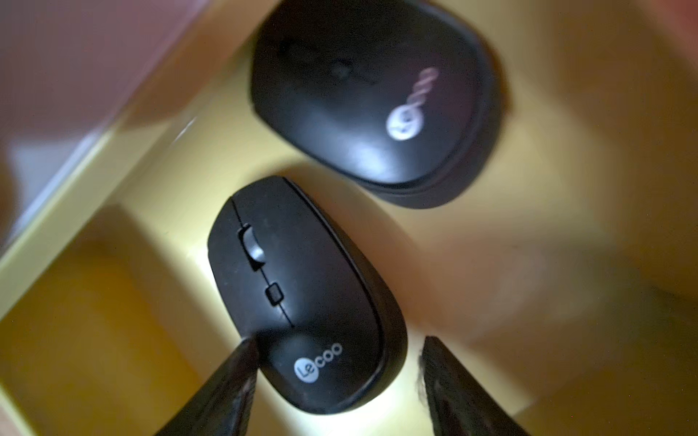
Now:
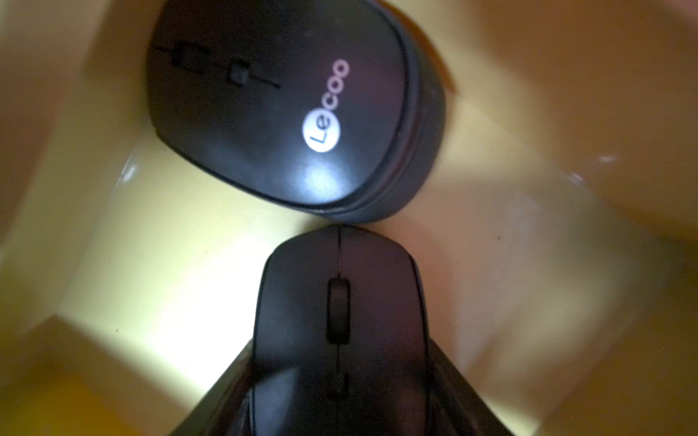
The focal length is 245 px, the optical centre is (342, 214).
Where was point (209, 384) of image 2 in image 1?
[217, 306]
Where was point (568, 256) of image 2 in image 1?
[549, 284]
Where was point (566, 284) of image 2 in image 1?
[542, 307]
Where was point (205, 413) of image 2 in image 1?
on the gripper
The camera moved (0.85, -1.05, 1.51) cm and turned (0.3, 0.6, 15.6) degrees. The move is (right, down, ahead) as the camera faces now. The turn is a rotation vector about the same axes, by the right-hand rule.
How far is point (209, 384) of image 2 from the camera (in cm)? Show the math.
Match in image 1: (217, 306)
Lens distortion: small, but non-square pixels can throw off triangulation
Depth by eye ≈ 10.9 cm
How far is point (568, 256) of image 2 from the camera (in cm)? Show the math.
Match in image 1: (549, 284)
Lens distortion: small
Without the rotation = (549, 284) rotated by (-0.3, -0.6, -15.6) degrees = (556, 227)
Disparity in y = 227 − 256 = -29 px
Pixels from centre = 227 − 214 = 13 px
Depth = (focal length × move down − pixels from centre × move ahead) / disparity = (245 × (-1.05) − 13 × 1.51) / (-29) = (-257.25 − 19.63) / (-29) = -276.88 / (-29) = 9.5 cm
